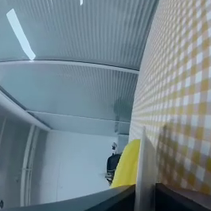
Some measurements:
Prompt: What distance is point x=195, y=131 from the camera at?
[A] 6.1 inches
[B] 3.3 inches
Response: B

Prompt: Tell me the distance between point x=91, y=75 and point x=117, y=67.
[A] 2.0 inches
[B] 5.8 inches
[C] 3.4 inches
[D] 9.9 inches
Response: D

Prompt: How much extra depth does point x=108, y=128 have over point x=79, y=107?
[A] 57.2 inches
[B] 27.3 inches
Response: B

Prompt: I'd like the distance from the camera to point x=119, y=70.
[A] 35.3 inches
[B] 19.0 inches
Response: A

Prompt: Does point x=207, y=51 lie farther from the camera than point x=117, y=67?
[A] Yes
[B] No
Response: B

Prompt: Under 20 inches from the camera, point x=91, y=75?
[A] Yes
[B] No
Response: B

